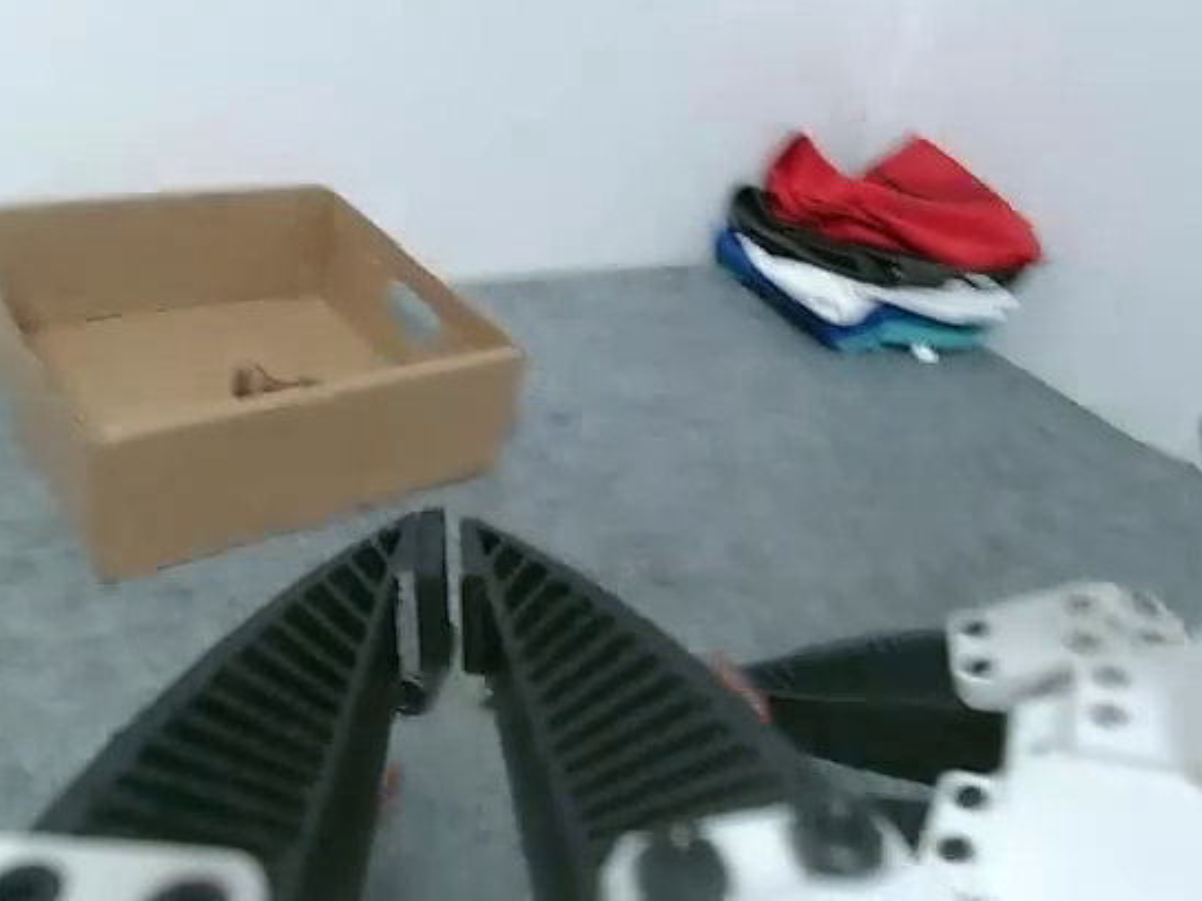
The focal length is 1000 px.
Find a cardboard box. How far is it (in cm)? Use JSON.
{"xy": [153, 308], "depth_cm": 53.4}
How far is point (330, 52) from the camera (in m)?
0.535
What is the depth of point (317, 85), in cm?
54.1
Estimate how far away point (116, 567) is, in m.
0.373
